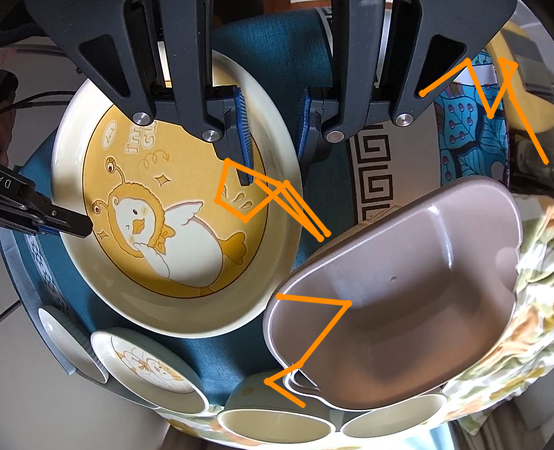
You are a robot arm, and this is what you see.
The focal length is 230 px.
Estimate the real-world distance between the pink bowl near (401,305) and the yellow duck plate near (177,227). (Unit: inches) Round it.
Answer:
7 in
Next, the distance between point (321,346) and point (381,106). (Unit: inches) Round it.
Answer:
5 in
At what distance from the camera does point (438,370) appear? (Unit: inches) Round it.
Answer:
4 in
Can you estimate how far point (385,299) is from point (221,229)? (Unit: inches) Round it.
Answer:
5 in
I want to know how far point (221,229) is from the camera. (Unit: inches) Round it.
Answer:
6 in
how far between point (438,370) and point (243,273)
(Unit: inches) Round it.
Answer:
7 in
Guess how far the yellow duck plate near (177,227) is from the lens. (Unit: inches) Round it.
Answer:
6 in
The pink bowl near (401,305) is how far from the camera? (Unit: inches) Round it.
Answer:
6 in
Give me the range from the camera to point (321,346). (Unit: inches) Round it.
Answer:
5 in
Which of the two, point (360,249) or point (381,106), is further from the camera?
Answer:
point (360,249)
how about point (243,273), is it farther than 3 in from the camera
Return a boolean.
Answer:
true
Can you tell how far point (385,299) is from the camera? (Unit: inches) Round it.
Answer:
6 in
